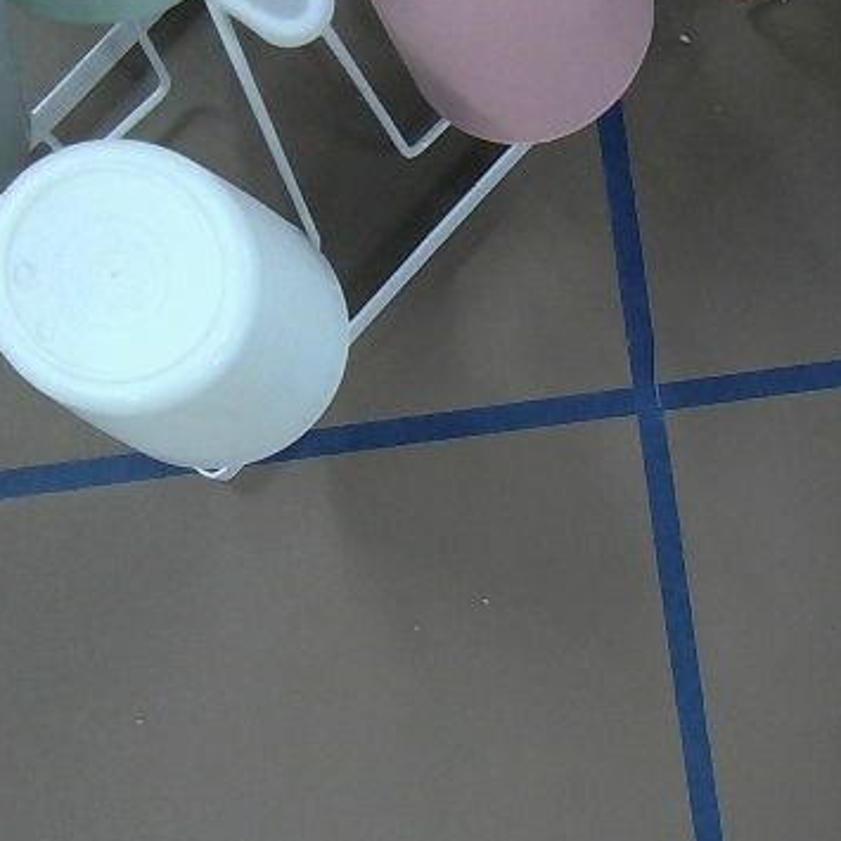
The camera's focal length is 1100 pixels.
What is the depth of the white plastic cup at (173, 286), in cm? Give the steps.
Real size: about 5.8 cm
Edge pixels: (89, 419), (236, 187)
Size in pixels = sqrt((236 - 89)^2 + (419 - 187)^2) = 275 px
Distance from the camera = focal length * real size / size in pixels = 1100 * 5.8 / 275 = 23.2 cm
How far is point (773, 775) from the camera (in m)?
0.394
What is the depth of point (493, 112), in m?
0.318
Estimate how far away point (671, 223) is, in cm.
39.6
